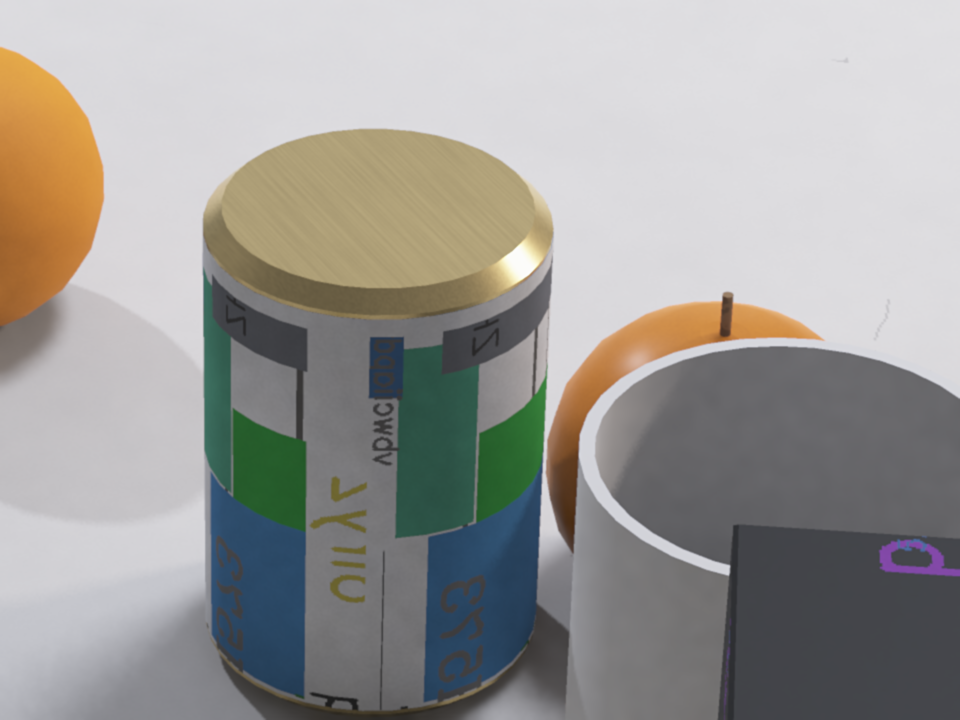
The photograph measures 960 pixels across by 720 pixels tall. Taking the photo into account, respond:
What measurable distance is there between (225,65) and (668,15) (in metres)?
0.131

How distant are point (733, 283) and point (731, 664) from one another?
1.574ft

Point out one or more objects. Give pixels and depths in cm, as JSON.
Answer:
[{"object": "can", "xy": [374, 418], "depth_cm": 82.2}]

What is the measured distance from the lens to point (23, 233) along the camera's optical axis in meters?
0.959

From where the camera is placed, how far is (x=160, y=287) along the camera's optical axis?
3.333 ft

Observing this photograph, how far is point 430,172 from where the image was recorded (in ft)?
2.788

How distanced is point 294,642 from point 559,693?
6.2cm

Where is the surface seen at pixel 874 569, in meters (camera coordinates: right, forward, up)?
(0.056, 0.570, -0.030)

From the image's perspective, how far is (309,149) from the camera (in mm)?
856

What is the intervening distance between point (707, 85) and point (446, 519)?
304 mm

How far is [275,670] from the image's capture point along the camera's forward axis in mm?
864

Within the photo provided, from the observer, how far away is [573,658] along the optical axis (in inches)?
30.84

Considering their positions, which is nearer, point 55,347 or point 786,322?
point 786,322

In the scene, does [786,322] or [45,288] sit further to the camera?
[45,288]

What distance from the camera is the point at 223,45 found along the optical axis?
3.693ft

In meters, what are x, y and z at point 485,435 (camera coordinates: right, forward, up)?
(0.001, 0.834, -0.016)

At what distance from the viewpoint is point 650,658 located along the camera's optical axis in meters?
0.753

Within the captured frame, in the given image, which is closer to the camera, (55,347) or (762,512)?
(762,512)
